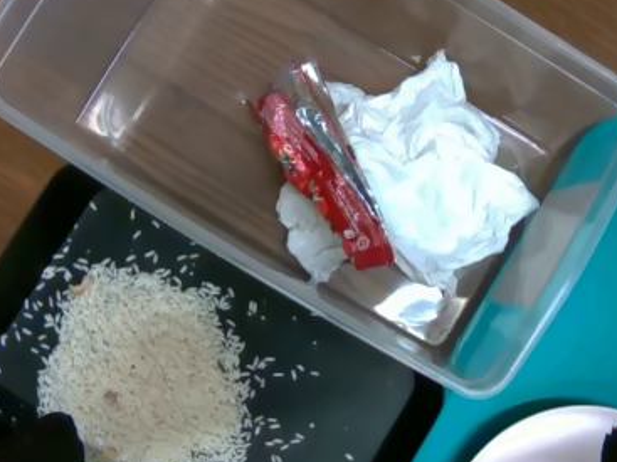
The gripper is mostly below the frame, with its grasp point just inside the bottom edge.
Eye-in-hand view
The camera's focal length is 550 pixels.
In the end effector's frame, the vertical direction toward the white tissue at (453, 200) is down.
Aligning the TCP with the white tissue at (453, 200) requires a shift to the right.
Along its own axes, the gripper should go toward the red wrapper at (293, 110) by 3.1 cm left and 0.6 cm up.
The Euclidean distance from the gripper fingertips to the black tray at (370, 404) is 27.6 cm.
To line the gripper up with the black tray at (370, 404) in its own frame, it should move 1.7 cm right and 17.8 cm down.
